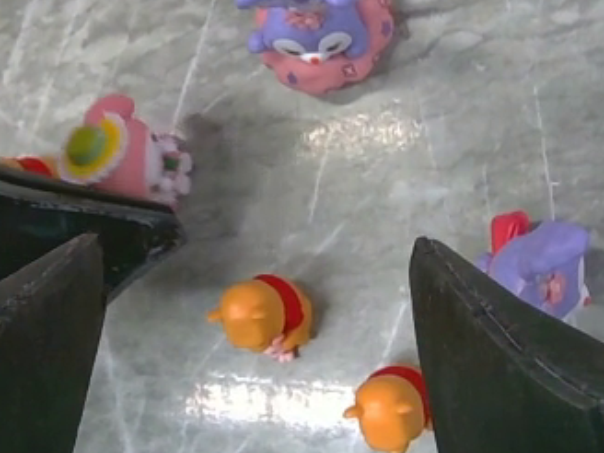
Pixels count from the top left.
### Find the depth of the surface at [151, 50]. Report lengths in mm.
Somewhere near 336 mm.

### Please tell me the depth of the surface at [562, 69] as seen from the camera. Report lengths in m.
I'd estimate 0.270 m.

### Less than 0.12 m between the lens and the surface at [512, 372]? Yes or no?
Yes.

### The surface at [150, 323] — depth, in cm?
I'd estimate 33.5 cm.

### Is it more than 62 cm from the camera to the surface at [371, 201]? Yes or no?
No.

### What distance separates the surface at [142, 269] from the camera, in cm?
That's 27.5 cm.

